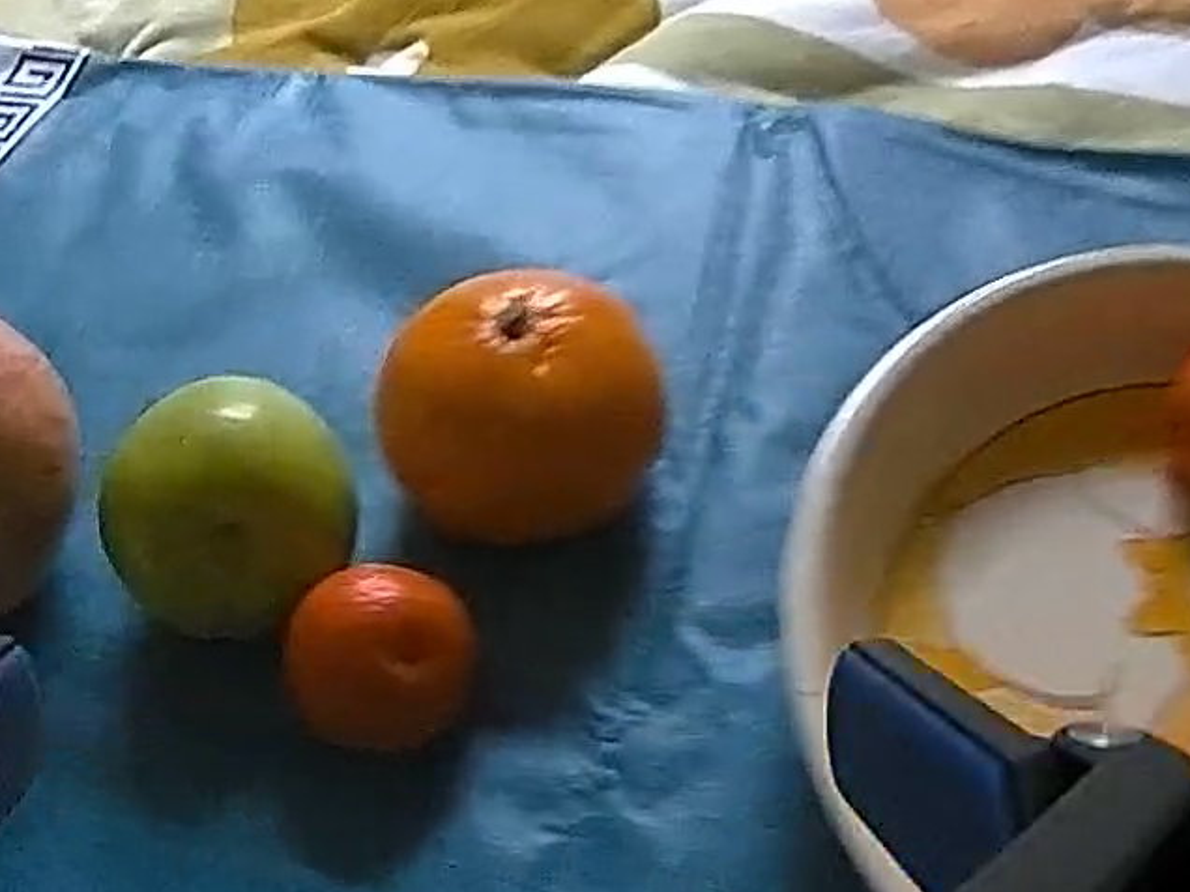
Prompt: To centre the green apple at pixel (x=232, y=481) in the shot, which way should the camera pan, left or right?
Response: left

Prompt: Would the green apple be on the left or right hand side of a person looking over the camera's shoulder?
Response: left

